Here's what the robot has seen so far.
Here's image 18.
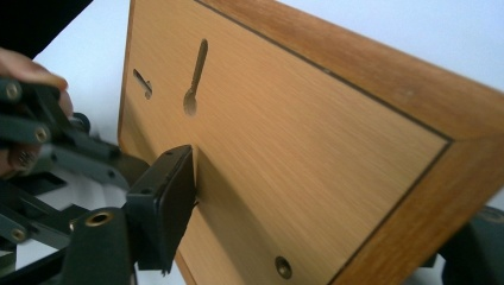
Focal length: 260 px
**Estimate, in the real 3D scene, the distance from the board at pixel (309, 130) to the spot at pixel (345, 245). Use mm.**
29 millimeters

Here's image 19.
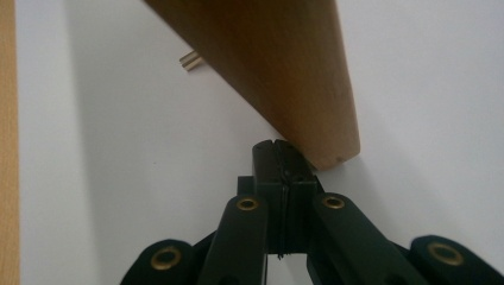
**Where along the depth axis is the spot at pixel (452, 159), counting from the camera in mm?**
132 millimeters

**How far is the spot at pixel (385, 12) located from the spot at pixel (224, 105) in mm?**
134 millimeters

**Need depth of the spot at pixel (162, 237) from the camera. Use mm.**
113 millimeters

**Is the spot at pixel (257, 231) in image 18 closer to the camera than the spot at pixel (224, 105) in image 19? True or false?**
true

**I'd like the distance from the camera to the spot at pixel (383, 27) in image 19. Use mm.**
172 millimeters

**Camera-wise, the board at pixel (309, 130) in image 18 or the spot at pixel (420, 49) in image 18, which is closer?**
the board at pixel (309, 130) in image 18

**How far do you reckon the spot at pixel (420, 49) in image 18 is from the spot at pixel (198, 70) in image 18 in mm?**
122 millimeters

